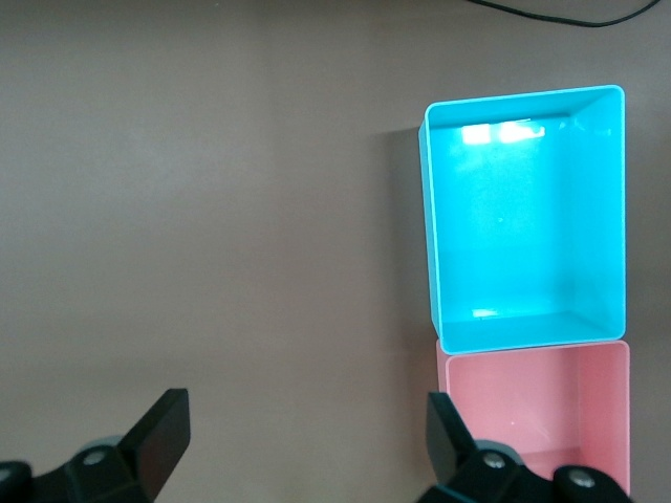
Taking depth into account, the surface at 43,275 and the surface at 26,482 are 64.5 cm apart.
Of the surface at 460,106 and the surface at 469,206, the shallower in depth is the surface at 460,106.
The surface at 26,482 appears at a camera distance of 10.2 cm.
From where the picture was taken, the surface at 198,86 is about 58.8 cm away.
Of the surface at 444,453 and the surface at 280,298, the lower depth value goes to the surface at 444,453.
